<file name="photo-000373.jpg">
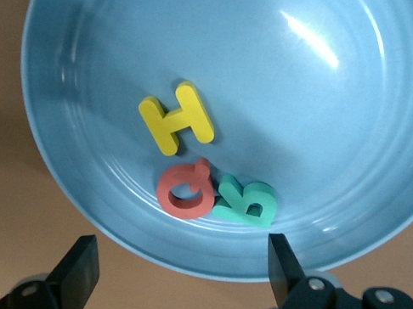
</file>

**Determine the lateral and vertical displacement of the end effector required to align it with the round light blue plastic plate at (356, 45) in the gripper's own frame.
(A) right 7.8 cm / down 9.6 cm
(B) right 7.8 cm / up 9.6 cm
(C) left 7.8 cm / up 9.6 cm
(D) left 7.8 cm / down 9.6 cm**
B

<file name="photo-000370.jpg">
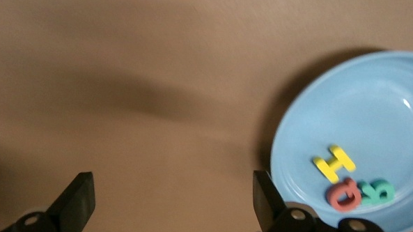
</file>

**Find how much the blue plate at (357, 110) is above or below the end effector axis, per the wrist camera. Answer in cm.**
Up 1.5 cm

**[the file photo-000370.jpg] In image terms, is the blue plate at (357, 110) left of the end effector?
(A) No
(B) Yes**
A

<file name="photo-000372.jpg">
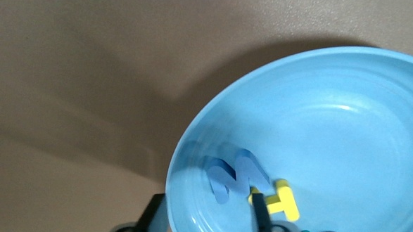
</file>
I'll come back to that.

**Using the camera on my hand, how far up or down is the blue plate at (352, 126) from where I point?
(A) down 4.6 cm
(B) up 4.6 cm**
B

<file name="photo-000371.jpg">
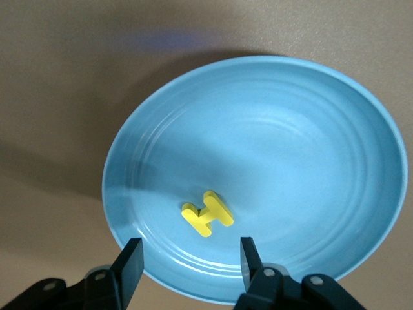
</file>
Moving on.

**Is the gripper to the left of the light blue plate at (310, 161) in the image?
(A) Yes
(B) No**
A

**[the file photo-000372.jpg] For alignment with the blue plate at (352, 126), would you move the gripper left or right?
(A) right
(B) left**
A

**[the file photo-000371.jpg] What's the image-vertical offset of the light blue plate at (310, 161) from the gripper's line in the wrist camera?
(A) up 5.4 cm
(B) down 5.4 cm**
A

